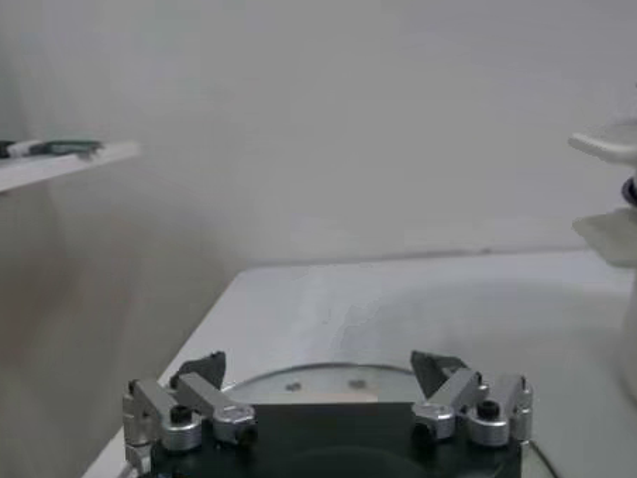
From the camera's viewpoint, the farther of the spot at column 330, row 37 and the spot at column 83, row 223 is the spot at column 83, row 223.
From where the picture was taken, the spot at column 548, row 243 is about 65 centimetres away.
The estimated distance from the spot at column 554, row 405 to the spot at column 330, row 37 is 49 centimetres.
The depth of the spot at column 251, row 298 is 60 centimetres.
The depth of the spot at column 554, row 405 is 35 centimetres.
The spot at column 362, row 250 has a depth from the camera of 69 centimetres.
A straight line from the spot at column 362, row 250 to the spot at column 83, row 223 would be 45 centimetres long.
The spot at column 264, row 138 lies at roughly 66 centimetres from the camera.
